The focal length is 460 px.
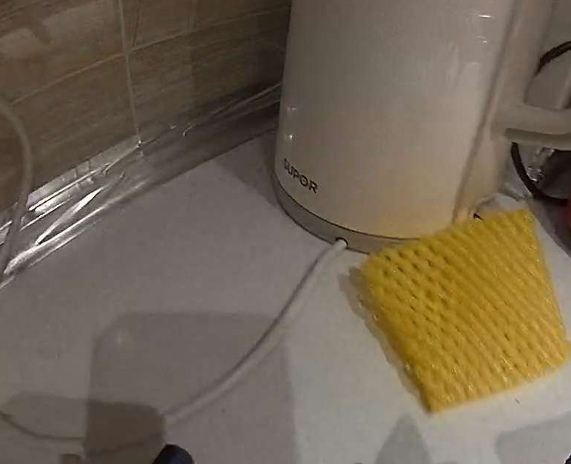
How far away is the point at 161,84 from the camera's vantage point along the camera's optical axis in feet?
0.976

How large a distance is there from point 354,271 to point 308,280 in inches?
1.14

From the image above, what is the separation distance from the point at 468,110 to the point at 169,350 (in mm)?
185

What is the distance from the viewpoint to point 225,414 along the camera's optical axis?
0.630 feet

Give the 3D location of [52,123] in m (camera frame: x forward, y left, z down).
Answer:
(0.252, 0.146, -0.073)

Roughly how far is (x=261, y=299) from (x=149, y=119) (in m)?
0.159

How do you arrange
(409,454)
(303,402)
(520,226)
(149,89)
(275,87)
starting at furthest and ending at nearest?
(275,87) > (149,89) > (520,226) > (303,402) > (409,454)

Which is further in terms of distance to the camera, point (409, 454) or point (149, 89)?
point (149, 89)

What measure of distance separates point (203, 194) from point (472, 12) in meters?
0.203

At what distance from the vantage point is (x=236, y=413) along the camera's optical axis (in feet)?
0.632

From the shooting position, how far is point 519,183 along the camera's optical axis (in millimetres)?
307

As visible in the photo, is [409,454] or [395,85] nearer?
[409,454]

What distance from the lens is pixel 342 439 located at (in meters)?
0.182

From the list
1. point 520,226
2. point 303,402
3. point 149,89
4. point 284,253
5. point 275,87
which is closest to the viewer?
point 303,402

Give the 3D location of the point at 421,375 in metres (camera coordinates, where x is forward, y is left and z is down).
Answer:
(0.192, -0.061, 0.065)

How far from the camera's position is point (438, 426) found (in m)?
0.184

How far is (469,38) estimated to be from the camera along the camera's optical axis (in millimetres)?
177

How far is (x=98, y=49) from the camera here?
0.814 feet

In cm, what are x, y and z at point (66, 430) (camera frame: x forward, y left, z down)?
(18.5, 10.9, 8.6)

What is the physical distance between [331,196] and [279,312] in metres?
0.070

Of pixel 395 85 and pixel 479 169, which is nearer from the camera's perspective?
pixel 395 85

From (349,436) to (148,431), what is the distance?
9.2 centimetres

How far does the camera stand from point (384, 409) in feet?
0.629
